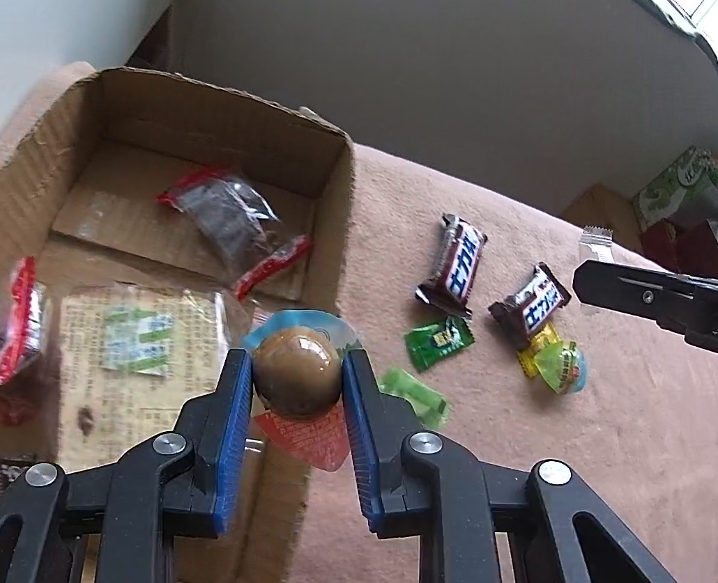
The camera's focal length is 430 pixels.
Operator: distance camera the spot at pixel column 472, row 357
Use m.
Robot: 0.277 m
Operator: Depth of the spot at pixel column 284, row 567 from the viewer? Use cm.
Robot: 13.4 cm
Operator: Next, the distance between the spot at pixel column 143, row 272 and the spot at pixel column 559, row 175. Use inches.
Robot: 37.3 in
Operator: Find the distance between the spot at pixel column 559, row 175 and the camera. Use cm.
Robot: 90.5 cm
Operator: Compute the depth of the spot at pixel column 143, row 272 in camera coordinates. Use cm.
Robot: 21.4 cm
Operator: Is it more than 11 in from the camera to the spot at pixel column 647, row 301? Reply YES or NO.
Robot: NO
